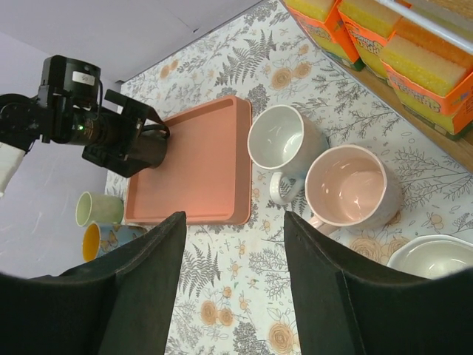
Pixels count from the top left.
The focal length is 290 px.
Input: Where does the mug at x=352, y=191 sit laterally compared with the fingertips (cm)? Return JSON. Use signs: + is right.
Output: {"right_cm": 15.4}
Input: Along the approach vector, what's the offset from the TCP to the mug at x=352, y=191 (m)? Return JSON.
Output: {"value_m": 0.155}
